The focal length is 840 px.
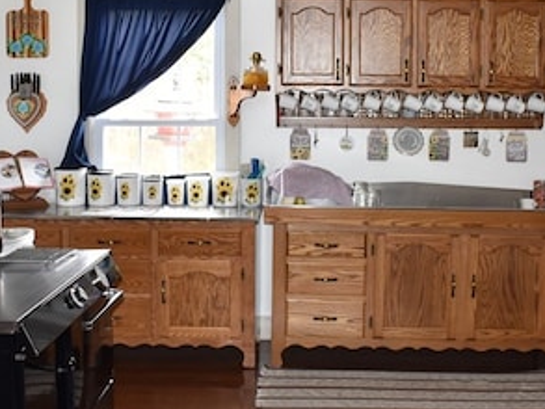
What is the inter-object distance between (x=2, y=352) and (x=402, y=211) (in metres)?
2.69

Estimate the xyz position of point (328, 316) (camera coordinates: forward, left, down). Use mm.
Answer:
(4828, -317, 634)

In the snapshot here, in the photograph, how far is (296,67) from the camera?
497cm

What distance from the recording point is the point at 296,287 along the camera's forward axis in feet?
15.8

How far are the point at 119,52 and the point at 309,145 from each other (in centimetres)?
134

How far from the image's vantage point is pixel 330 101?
17.0ft

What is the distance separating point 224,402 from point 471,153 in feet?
7.31

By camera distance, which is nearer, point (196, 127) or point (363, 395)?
point (363, 395)

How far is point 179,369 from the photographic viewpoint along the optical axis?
191 inches

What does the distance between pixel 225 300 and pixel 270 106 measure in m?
1.29

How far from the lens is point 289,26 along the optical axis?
194 inches

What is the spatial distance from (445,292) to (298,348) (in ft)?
3.09

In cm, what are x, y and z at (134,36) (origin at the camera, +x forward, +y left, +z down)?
(522, 87, -106)

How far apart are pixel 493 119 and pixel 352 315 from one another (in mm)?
1527

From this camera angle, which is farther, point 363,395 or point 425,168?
point 425,168

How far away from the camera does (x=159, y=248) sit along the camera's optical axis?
15.7 ft

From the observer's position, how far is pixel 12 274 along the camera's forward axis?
3.16 meters

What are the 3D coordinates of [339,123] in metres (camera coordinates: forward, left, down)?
(5.25, -0.42, -0.51)

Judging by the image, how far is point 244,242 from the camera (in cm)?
478

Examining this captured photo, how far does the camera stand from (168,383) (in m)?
4.61
